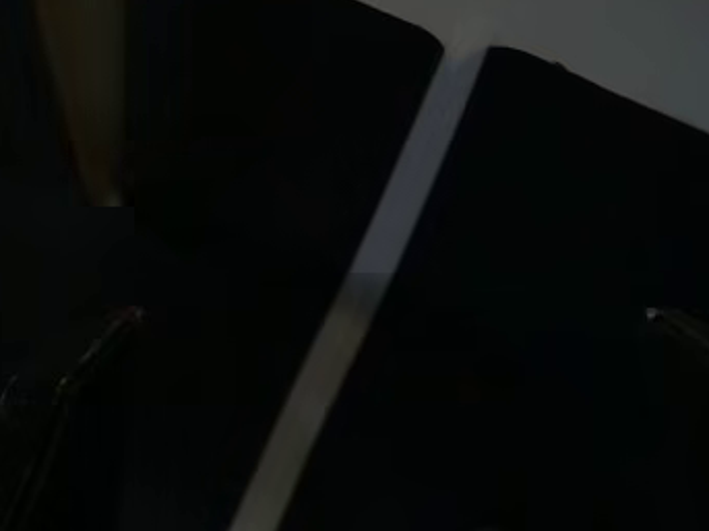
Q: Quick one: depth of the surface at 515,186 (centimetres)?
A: Depth: 63.8 centimetres.
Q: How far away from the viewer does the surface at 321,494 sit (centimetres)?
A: 60.5 centimetres, roughly.
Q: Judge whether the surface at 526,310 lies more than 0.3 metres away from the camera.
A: yes
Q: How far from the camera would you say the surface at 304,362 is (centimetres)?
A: Approximately 61.6 centimetres.
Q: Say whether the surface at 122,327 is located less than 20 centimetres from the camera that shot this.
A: yes
